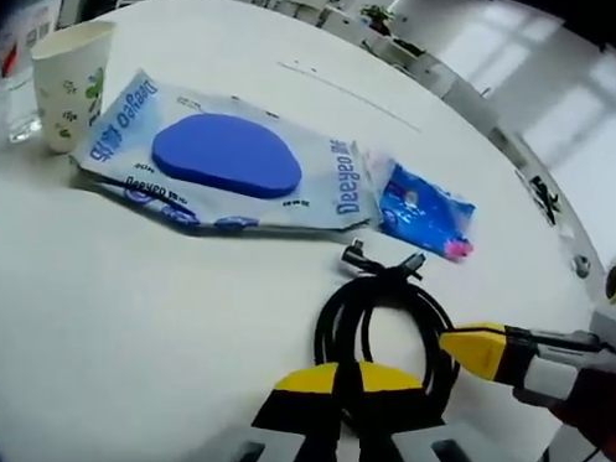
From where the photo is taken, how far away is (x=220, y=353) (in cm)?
11.2

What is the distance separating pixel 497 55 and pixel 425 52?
1.014 m

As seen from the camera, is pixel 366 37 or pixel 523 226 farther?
pixel 366 37

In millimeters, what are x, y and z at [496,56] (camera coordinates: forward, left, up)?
(2162, -2275, 2360)

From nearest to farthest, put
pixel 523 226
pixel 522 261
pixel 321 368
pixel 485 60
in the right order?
pixel 321 368 < pixel 522 261 < pixel 523 226 < pixel 485 60

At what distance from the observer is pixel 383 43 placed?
2497mm

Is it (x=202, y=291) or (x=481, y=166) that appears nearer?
(x=202, y=291)

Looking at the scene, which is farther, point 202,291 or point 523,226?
point 523,226

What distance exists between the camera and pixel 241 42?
34.8 cm

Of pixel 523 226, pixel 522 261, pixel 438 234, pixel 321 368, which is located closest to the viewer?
pixel 321 368

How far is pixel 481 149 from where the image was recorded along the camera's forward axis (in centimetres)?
73.4

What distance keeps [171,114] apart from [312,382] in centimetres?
20.4

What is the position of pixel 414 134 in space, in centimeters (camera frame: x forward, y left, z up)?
(41.5, -18.2, 17.4)

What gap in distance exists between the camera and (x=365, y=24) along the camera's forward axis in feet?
7.431

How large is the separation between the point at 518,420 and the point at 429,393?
0.527ft

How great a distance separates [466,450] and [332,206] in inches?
6.58

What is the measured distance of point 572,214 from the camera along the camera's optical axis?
4.418 feet

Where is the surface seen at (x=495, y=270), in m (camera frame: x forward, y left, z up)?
(0.282, -0.247, -0.050)

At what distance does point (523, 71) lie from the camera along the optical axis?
5.972ft

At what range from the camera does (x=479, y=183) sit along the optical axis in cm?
45.6

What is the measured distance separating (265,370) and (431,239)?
199 millimetres

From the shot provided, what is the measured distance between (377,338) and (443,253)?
0.134 metres

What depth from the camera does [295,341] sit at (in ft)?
0.431
